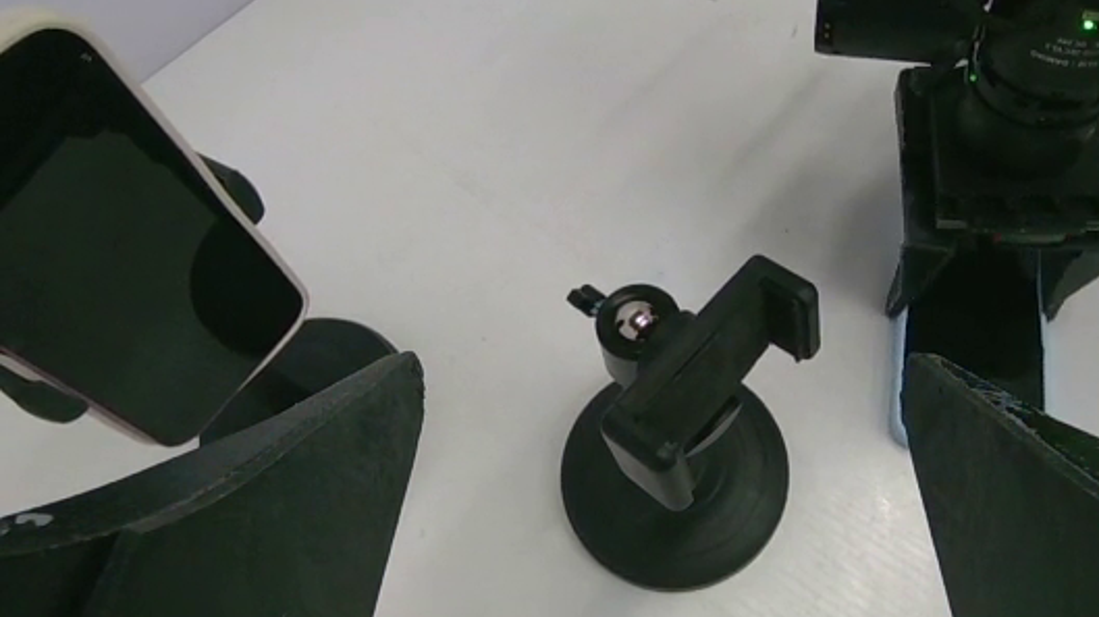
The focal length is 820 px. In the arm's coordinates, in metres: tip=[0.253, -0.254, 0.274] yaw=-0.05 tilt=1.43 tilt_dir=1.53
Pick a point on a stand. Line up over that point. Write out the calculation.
Stand: pixel (682, 431)
Spot straight below the gripper: (707, 612)
Error right in the picture ≈ -0.001 m
Error up in the picture ≈ 0.019 m
Picture right, in the arm's axes = (cos(yaw), sin(yaw)) = (cos(-0.05), sin(-0.05)) = (0.999, -0.050)
Picture up, in the arm's axes = (-sin(yaw), cos(yaw)) = (0.050, 0.999)
Move = error right × picture right + error up × picture up = -0.001 × (0.999, -0.050) + 0.019 × (0.050, 0.999) = (0.000, 0.019) m
Goal = tip + move = (0.253, -0.254) + (0.000, 0.019) = (0.253, -0.235) m
Length of the move = √(0.000² + 0.019²) = 0.019 m
Lined up already (within 0.02 m)? 0.019 < 0.02, so yes
